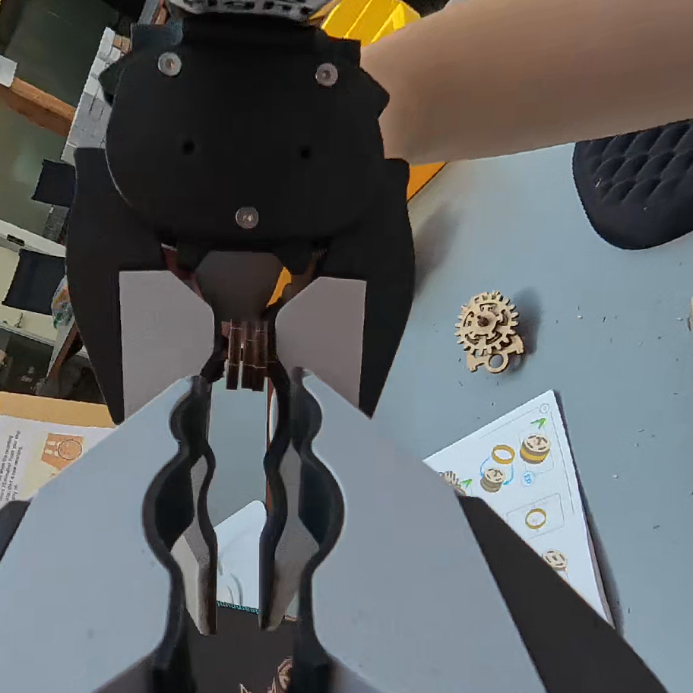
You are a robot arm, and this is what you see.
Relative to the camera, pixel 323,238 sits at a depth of 16.9 cm.
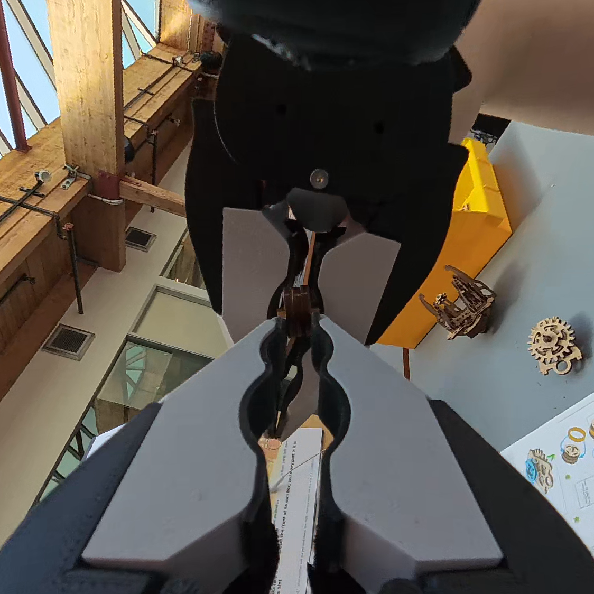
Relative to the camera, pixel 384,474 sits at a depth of 7.3 cm.
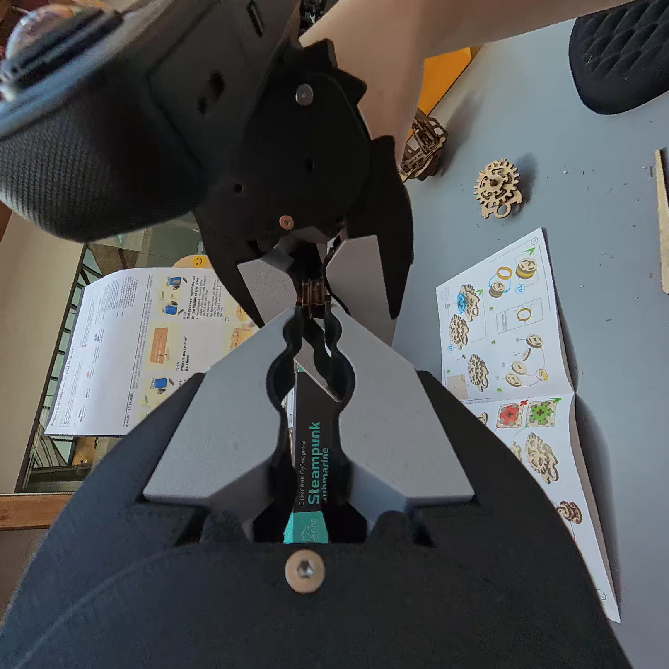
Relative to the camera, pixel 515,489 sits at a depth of 6.7 cm.
